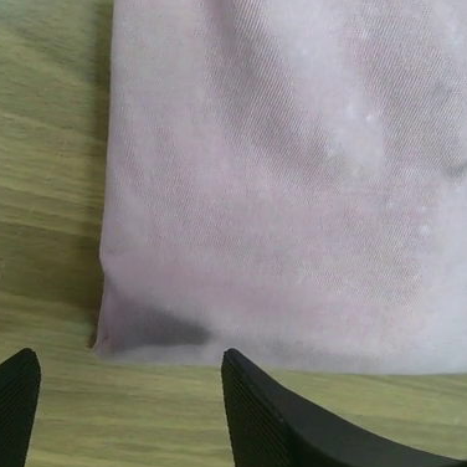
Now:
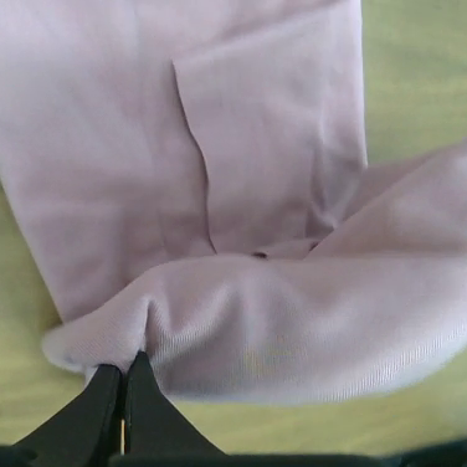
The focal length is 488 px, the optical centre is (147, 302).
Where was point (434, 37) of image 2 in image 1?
out of view
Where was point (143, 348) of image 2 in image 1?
moved
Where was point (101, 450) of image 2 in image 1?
on the gripper
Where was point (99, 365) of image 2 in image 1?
on the gripper
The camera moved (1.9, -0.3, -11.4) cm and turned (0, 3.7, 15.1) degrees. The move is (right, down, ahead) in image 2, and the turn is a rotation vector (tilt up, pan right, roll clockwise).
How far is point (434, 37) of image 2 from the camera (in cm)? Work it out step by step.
Same point in image 1: out of view, so can't triangulate
Depth by eye ≈ 28.6 cm
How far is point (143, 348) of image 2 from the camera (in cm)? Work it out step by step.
Same point in image 1: it moved, so can't triangulate
Depth by eye ≈ 14.5 cm
